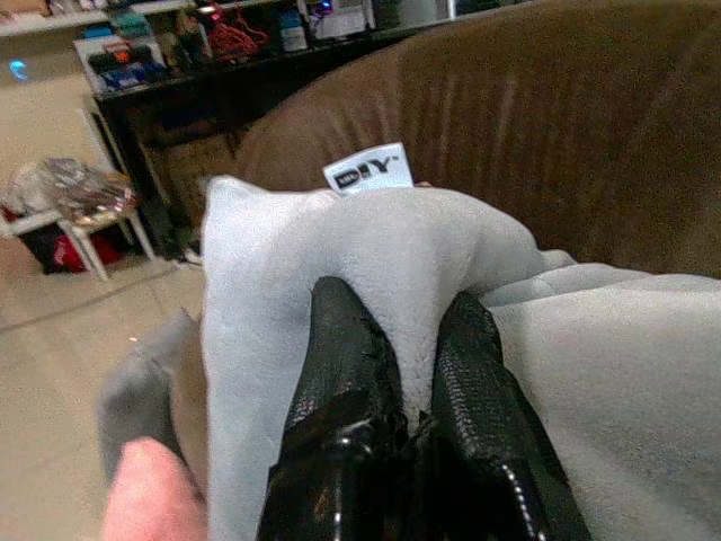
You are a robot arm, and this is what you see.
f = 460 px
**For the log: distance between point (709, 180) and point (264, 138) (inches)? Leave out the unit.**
25.3

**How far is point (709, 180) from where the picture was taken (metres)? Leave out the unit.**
0.385

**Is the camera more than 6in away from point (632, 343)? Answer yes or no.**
No

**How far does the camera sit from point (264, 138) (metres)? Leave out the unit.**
0.801

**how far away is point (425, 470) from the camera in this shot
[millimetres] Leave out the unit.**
62

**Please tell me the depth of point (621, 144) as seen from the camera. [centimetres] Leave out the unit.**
52.6

